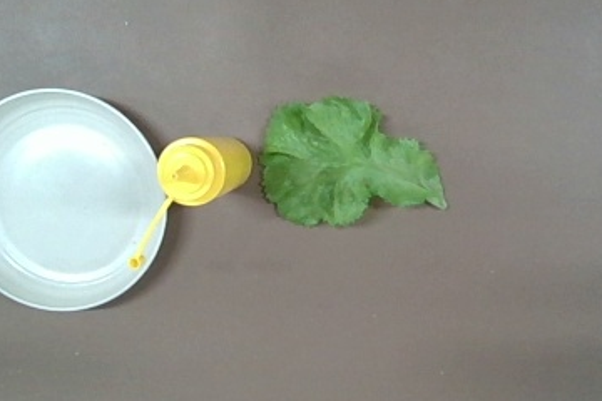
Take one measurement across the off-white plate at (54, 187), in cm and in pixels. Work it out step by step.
Physical span ≈ 19.7 cm
Endpoints: (56, 89), (56, 309)
Apparent span = 309 - 89 = 220 px
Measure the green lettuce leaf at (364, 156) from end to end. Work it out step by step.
Physical span ≈ 14.1 cm
Endpoints: (262, 173), (422, 147)
Apparent span = √((422 - 262)² + (173 - 147)²) = 162 px
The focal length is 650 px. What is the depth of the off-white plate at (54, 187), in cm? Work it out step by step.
Depth = focal length · physical span / apparent span = 650 · 19.7 / 220 = 58.2 cm
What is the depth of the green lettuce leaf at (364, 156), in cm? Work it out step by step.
Depth = focal length · physical span / apparent span = 650 · 14.1 / 162 = 56.6 cm
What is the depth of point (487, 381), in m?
0.595
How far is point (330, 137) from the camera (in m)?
0.553
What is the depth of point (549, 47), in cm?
56.1
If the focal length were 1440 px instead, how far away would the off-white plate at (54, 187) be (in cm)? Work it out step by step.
Depth = focal length · physical span / apparent span = 1440 · 19.7 / 220 = 128.9 cm
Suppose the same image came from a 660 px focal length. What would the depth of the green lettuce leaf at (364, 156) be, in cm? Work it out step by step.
Depth = focal length · physical span / apparent span = 660 · 14.1 / 162 = 57.4 cm
